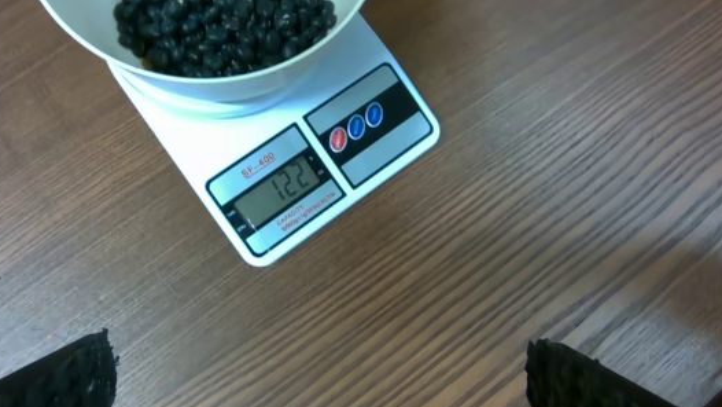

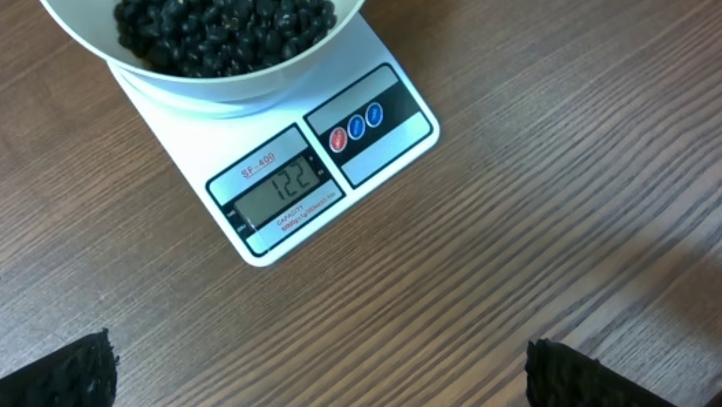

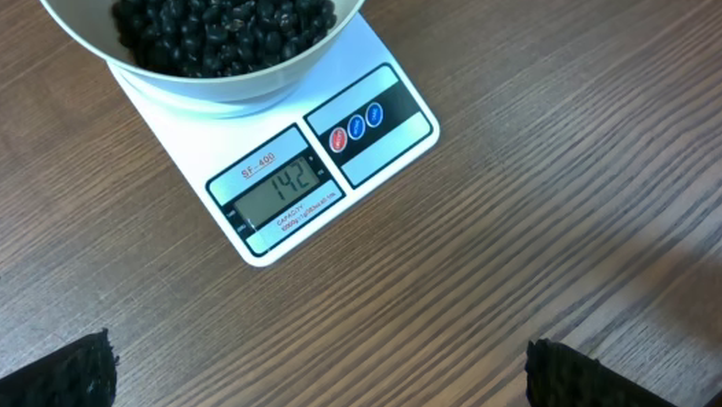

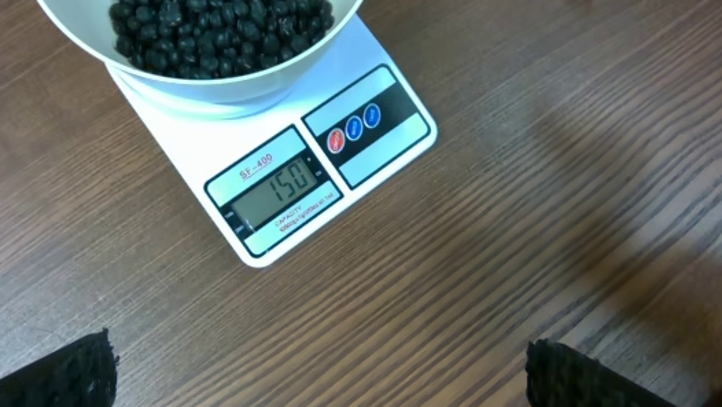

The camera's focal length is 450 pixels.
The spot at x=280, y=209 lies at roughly 26.9 cm from the camera.
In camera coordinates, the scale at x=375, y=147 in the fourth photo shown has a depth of 28.5 cm.
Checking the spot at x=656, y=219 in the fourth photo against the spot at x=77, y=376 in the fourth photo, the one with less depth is the spot at x=77, y=376 in the fourth photo.
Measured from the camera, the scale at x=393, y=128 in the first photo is 28.7 cm away.
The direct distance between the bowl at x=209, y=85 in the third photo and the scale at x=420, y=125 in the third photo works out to 14.4 cm.
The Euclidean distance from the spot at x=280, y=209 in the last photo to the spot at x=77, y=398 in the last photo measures 19.2 cm.
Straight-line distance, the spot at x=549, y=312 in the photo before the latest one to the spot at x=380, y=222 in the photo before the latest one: 12.8 cm.
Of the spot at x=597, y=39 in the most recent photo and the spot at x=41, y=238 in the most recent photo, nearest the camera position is the spot at x=41, y=238 in the most recent photo.
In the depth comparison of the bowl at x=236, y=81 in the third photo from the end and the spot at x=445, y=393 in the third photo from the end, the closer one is the bowl at x=236, y=81 in the third photo from the end.
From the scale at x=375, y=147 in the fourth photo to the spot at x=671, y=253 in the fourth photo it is 22.4 cm.
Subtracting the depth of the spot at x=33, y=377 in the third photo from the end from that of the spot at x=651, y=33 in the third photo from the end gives 28.1 cm.
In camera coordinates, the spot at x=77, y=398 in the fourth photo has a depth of 7.9 cm.
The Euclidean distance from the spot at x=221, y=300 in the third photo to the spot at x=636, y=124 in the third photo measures 31.6 cm.
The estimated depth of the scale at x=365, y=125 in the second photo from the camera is 28.3 cm.
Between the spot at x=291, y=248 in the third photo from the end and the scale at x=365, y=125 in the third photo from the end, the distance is 8.9 cm.
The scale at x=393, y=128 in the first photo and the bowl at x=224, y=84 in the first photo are 12.3 cm apart.
